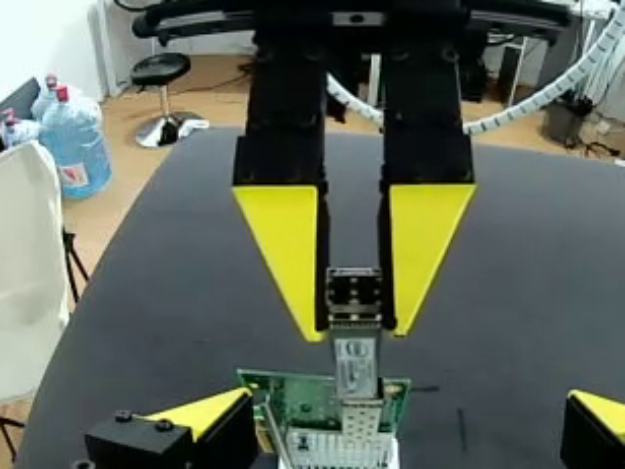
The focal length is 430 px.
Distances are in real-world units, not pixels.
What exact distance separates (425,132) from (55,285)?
0.970m

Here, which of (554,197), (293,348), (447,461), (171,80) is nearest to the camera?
(447,461)

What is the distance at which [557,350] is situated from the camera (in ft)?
1.020

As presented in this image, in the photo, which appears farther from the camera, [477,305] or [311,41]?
[477,305]

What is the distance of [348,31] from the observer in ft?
0.444

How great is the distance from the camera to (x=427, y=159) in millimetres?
122

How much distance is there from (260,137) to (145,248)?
332 mm

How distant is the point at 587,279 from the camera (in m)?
0.368

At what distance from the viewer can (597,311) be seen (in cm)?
33.6

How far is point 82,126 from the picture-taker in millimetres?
1604

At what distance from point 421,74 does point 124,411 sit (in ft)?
1.012

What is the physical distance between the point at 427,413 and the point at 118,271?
31.4 cm

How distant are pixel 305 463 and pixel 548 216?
0.391 m

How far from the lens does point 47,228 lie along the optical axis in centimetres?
85.0

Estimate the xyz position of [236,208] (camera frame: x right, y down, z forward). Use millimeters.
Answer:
(-84, -29, 465)

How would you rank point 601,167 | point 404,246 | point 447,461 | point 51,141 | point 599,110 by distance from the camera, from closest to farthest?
point 404,246 < point 447,461 < point 601,167 < point 51,141 < point 599,110

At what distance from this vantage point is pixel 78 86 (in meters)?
2.256

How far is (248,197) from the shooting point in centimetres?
13.1

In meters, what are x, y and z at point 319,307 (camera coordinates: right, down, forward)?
(0.002, 0.023, 0.132)

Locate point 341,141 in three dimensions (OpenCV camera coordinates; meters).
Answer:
(0.037, -0.126, 0.568)

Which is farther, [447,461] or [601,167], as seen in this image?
[601,167]

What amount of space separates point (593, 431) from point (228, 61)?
325.5 cm

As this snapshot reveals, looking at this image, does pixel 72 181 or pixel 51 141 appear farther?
pixel 72 181
